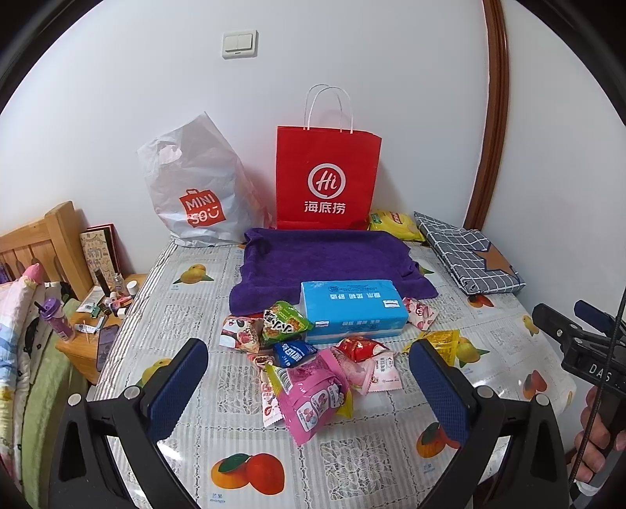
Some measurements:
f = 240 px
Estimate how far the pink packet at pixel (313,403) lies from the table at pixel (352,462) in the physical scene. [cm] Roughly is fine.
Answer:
Approximately 10 cm
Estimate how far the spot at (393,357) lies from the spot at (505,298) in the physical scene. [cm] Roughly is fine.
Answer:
Approximately 39 cm
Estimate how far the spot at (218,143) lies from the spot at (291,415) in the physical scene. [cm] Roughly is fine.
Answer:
Approximately 47 cm
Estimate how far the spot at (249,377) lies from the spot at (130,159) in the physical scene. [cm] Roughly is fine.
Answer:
Approximately 68 cm
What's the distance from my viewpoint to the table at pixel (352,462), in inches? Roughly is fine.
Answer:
Approximately 8 in
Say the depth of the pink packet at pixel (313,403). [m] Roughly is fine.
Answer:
Approximately 0.21 m
